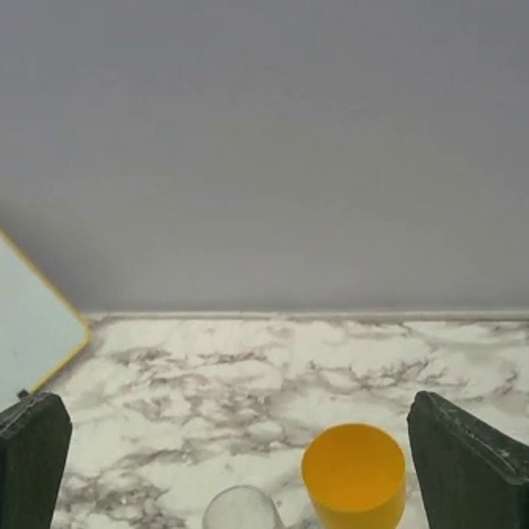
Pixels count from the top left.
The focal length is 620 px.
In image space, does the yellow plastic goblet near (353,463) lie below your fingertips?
Yes.

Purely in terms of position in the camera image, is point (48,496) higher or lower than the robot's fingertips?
In the camera image, point (48,496) appears lower than the robot's fingertips.

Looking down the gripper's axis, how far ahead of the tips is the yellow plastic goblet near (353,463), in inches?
Approximately 6.7 in.

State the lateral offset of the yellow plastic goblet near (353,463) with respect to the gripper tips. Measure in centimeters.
Something like 8.9 cm right.

